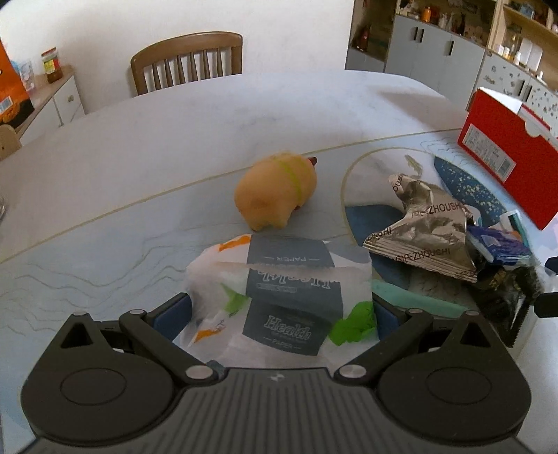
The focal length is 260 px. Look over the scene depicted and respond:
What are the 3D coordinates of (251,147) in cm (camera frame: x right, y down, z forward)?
(-2.8, -9.4, 27.9)

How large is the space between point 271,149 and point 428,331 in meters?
0.245

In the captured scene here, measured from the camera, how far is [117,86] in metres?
0.787

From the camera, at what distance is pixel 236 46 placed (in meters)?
0.845

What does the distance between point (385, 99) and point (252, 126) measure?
289 millimetres

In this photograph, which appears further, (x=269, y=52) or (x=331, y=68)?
(x=331, y=68)

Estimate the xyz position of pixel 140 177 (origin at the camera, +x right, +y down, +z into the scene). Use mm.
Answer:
(-143, -58, 244)

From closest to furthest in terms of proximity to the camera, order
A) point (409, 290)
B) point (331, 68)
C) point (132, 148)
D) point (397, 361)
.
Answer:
1. point (397, 361)
2. point (409, 290)
3. point (132, 148)
4. point (331, 68)

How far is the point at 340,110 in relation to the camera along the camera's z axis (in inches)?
14.13

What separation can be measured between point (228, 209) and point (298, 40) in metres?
1.172

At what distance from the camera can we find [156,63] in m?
0.744

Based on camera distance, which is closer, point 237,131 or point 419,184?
point 419,184

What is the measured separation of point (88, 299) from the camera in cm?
15.7

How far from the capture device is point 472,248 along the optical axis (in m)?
0.160

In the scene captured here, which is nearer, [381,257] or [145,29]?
[381,257]

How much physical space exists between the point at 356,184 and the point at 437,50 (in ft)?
7.712

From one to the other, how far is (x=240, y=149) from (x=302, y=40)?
109.7 cm

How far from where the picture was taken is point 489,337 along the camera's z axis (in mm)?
60

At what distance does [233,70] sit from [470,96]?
6.070ft

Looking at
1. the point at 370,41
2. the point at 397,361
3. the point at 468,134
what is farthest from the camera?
the point at 370,41

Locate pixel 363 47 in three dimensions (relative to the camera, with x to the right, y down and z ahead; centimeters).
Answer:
(95.8, -205.9, 225.3)

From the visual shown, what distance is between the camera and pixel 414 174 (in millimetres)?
269

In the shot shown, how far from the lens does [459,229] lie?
16.0 centimetres
